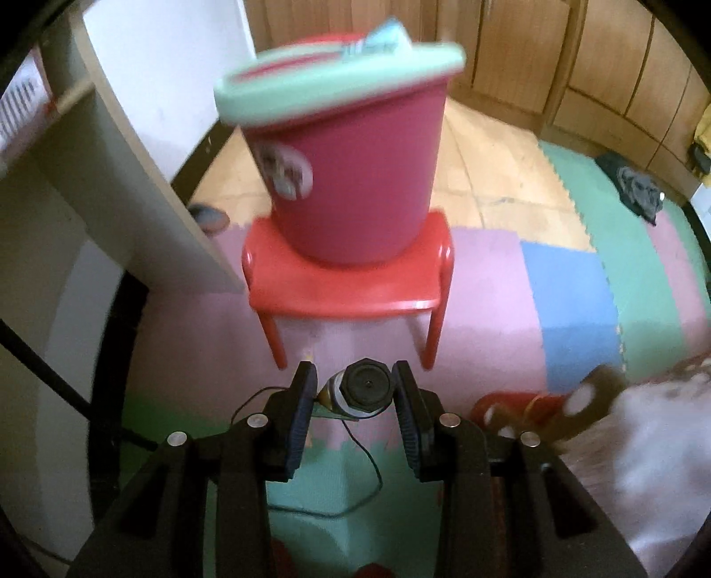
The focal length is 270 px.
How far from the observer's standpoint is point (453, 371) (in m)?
0.530

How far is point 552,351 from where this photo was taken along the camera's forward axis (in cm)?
53.1

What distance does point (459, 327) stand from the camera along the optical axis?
1.860ft

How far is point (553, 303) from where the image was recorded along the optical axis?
583mm

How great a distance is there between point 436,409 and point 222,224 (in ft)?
2.634

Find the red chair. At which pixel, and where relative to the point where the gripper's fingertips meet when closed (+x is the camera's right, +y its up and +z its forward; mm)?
[351,285], offset (-6, 51, 197)

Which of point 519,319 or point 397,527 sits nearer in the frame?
point 397,527

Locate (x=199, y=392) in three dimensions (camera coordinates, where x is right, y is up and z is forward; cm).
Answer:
(-36.4, -22.1, 53.5)

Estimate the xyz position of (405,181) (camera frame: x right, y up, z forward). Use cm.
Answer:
(4.2, 9.7, 21.5)

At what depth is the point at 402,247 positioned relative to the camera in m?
0.311

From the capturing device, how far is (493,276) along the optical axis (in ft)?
2.026

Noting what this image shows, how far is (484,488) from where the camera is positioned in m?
0.048

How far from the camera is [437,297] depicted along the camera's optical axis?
32.0 cm

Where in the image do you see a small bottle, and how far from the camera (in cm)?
(362, 394), 9.4 cm

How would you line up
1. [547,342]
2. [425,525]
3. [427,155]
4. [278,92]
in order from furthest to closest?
[547,342] → [425,525] → [427,155] → [278,92]

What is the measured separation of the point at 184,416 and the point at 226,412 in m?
0.122

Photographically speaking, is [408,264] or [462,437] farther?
[408,264]

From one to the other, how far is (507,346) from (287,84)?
2.017 feet

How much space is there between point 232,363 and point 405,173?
1.777 feet
